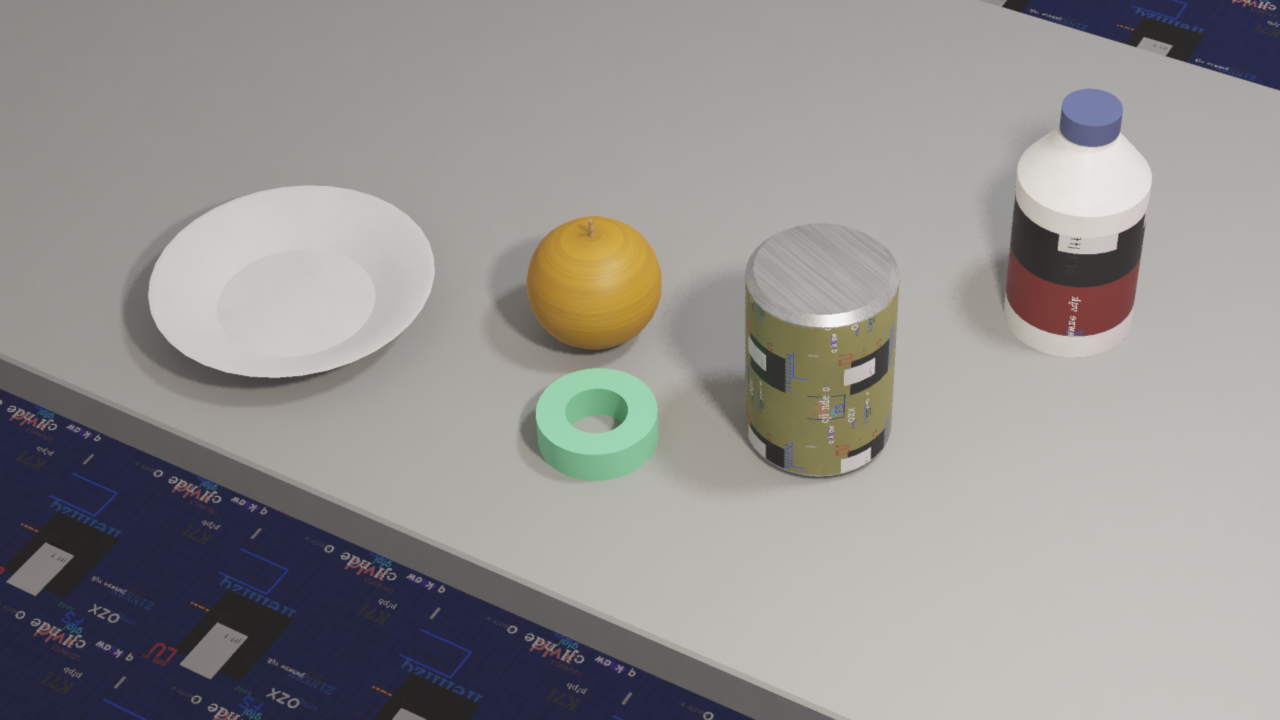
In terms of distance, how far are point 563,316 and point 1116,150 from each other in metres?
0.291

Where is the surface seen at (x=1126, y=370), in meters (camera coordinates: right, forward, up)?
(0.253, 1.290, -0.005)

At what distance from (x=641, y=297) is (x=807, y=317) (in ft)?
0.448

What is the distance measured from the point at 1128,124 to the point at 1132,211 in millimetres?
210

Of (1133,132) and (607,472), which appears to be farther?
(1133,132)

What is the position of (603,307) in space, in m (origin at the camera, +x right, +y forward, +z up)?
(-0.019, 1.270, 0.027)

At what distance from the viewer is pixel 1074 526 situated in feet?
3.979

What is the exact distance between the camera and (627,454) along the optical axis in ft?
4.060

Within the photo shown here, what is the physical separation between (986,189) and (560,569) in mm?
362

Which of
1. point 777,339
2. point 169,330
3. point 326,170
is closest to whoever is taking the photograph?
point 777,339

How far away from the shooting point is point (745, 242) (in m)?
1.371

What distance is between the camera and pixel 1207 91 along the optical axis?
1.455 m

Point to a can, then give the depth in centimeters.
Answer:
[820,348], 117.5 centimeters

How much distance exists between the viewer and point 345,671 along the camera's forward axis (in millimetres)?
2178

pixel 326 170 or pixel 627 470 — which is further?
pixel 326 170

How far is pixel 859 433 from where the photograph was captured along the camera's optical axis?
1.222 meters

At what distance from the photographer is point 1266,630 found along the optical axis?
3.813 feet

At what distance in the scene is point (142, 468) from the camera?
7.757ft
